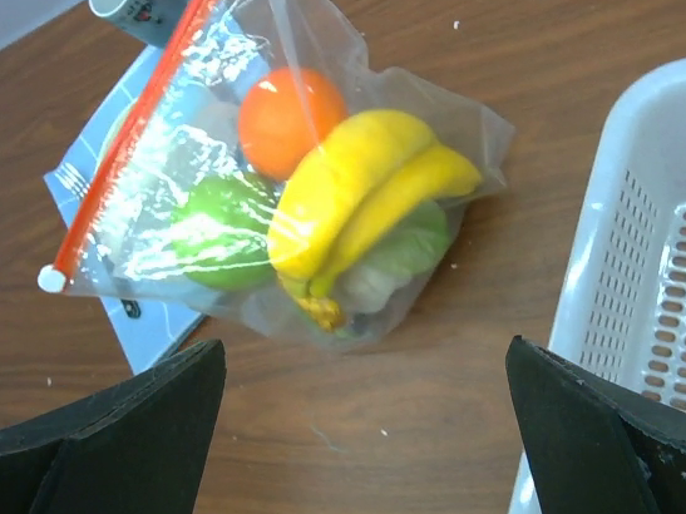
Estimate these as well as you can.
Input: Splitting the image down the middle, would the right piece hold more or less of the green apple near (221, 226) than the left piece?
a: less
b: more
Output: a
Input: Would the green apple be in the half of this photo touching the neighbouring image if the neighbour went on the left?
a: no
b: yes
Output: b
